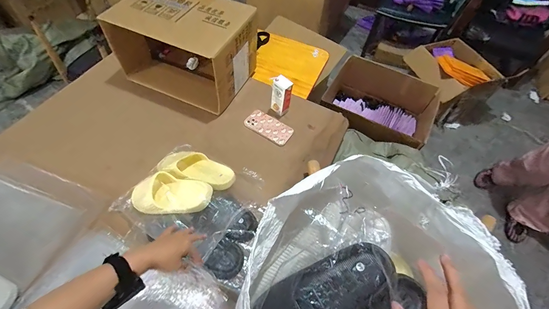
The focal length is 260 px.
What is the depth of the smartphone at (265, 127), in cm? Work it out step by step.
Opposite edges: (249, 115), (289, 138)
True size parallel to the image plane ≈ 15.7 cm
Size in the image = √((289 - 249)² + (138 - 115)²) = 46 px
Depth = focal length × true size / size in the image = 260 × 15.7 / 46 = 88.7 cm
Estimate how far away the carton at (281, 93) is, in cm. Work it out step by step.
Opposite edges: (282, 74), (280, 116)
True size parallel to the image plane ≈ 14.1 cm
Size in the image = √((282 - 280)² + (116 - 74)²) = 42 px
Depth = focal length × true size / size in the image = 260 × 14.1 / 42 = 87.3 cm
